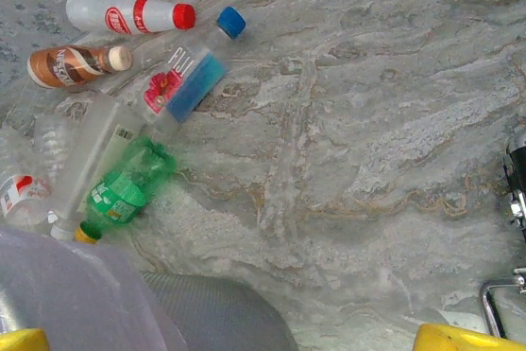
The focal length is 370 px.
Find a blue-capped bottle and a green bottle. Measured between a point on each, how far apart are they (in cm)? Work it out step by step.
Blue-capped bottle: at (196, 64), depth ≈ 41.5 cm
Green bottle: at (127, 187), depth ≈ 43.5 cm
Offset across the image ≈ 16.1 cm
Depth offset = 43.5 − 41.5 = 2.0 cm
Distance = √(offset across the image² + depth offset²) = √(16.1² + 2.0²) = 16.2 cm
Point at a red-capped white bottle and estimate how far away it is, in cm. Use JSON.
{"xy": [119, 12], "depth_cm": 49.5}
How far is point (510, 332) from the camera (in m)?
0.279
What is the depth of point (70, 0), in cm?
53.4
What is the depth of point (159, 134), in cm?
49.1
